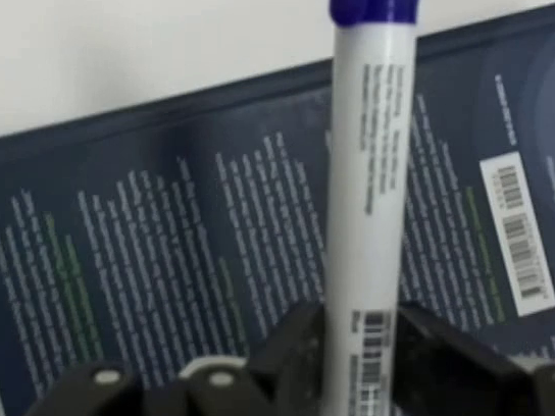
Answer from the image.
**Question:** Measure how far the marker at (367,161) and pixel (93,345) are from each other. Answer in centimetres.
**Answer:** about 12.2cm

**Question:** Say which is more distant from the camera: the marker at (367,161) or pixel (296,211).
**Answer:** pixel (296,211)

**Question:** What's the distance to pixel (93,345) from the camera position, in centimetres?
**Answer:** about 23.0cm

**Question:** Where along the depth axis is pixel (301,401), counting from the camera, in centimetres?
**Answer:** about 11.9cm

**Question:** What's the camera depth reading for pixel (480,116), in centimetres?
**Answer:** about 26.0cm

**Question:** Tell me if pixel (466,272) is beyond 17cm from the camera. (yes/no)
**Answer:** yes

